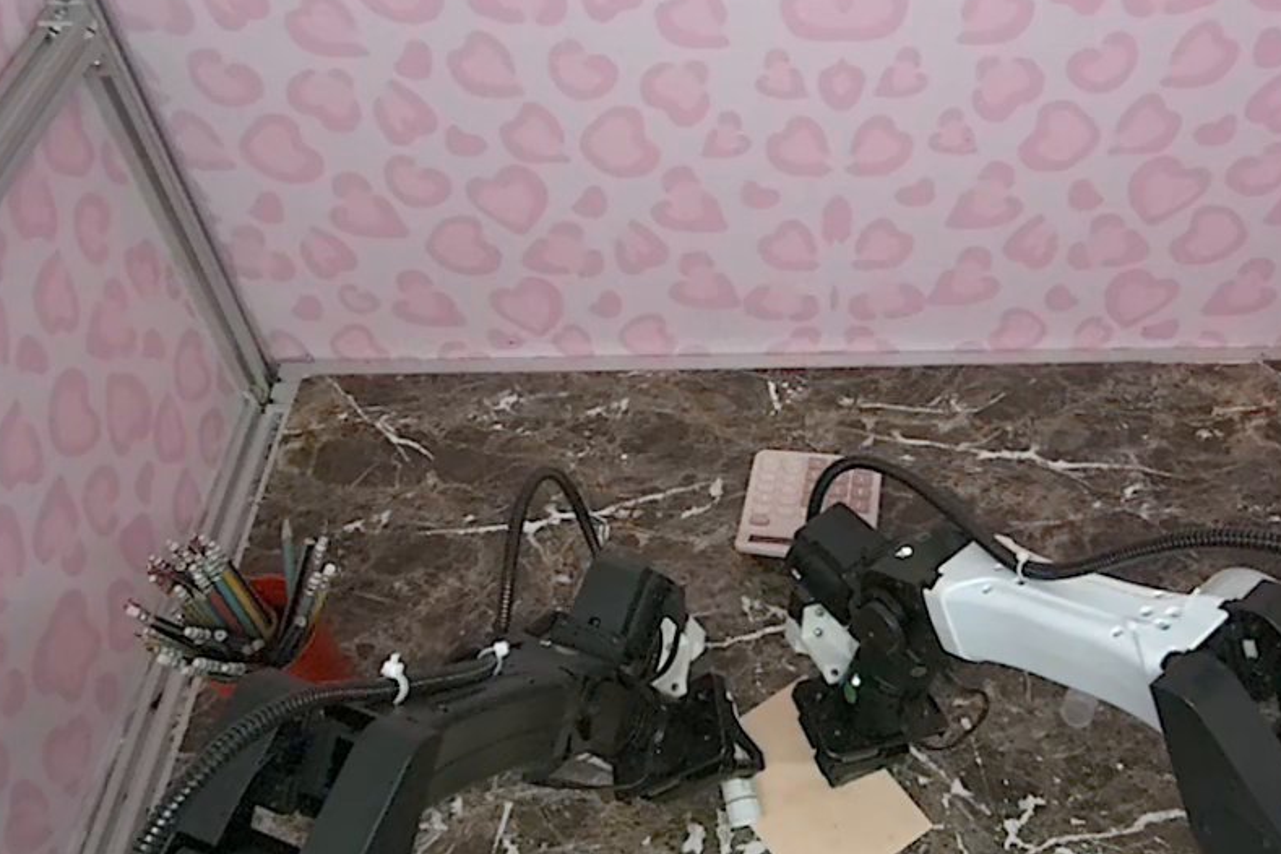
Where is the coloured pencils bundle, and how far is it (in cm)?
(195, 611), 85.7 cm
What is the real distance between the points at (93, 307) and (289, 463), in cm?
22.3
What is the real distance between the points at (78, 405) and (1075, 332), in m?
0.918
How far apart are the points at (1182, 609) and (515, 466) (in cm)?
71.6
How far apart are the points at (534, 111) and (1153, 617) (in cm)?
71.5
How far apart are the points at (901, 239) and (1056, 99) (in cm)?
19.2
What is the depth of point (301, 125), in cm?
106.1
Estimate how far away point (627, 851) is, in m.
0.912
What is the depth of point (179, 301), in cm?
114.5
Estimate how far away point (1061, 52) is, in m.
1.015
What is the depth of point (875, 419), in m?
1.184
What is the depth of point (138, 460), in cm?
108.1
